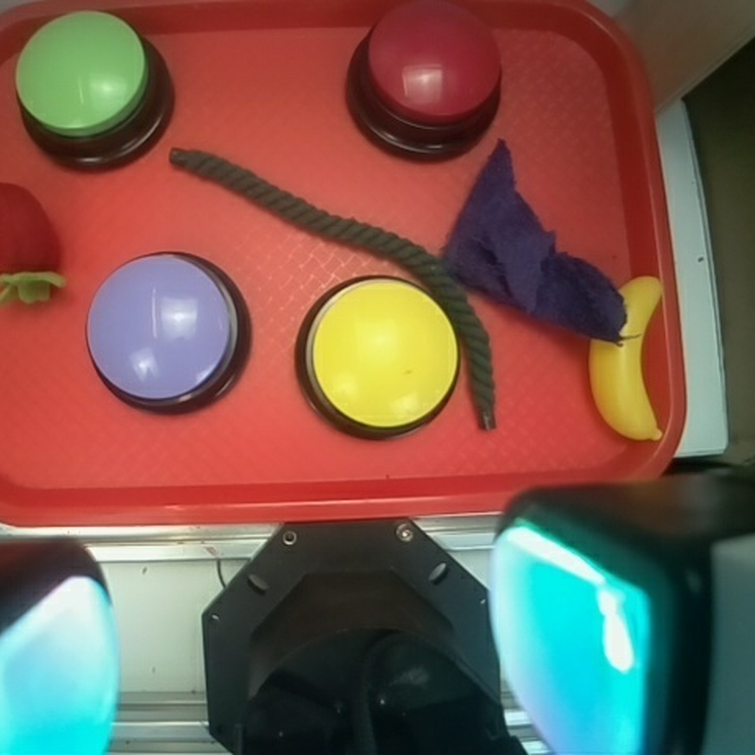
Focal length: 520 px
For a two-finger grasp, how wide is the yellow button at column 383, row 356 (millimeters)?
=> Roughly 80 mm
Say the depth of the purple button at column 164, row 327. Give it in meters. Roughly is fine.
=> Roughly 0.26 m
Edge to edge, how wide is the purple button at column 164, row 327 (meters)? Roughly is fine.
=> Roughly 0.08 m
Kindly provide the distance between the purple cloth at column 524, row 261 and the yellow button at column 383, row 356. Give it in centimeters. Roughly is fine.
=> Roughly 9 cm
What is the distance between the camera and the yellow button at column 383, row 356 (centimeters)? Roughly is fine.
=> Roughly 25 cm
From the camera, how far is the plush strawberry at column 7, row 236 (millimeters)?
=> Roughly 253 mm
